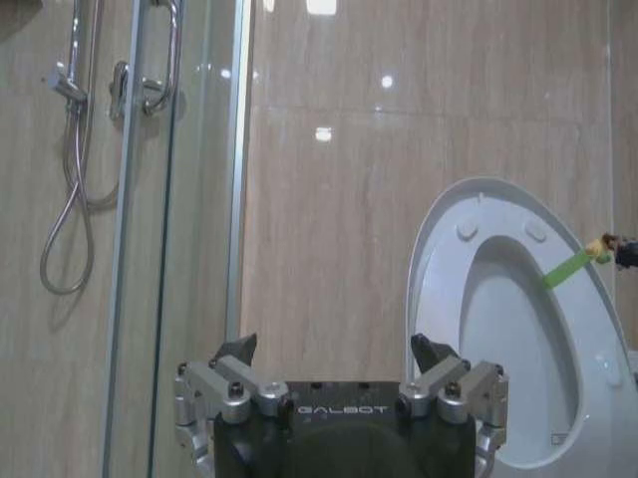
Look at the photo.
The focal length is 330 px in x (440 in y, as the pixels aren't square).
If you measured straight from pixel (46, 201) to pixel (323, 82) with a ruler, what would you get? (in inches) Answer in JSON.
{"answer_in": 33.5}
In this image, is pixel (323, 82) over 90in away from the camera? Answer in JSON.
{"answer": false}
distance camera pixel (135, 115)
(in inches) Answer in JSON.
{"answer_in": 19.3}
